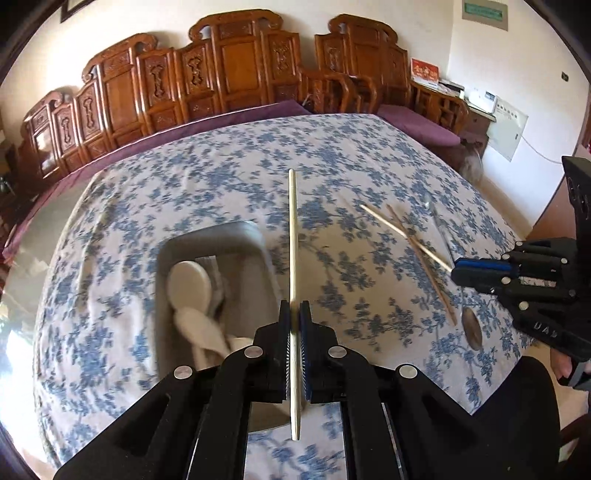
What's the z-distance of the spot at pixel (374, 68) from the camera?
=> 1064 mm
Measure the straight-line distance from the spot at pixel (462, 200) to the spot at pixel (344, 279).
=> 347 mm
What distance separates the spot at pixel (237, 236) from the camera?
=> 263 mm
